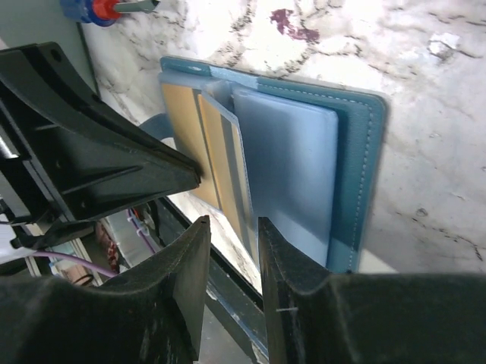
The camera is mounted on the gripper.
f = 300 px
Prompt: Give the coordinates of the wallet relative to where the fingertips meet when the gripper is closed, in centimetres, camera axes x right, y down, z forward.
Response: (2.4, -3.4, -1.4)

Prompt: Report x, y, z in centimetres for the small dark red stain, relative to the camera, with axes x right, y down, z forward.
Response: (2.1, -5.9, 11.5)

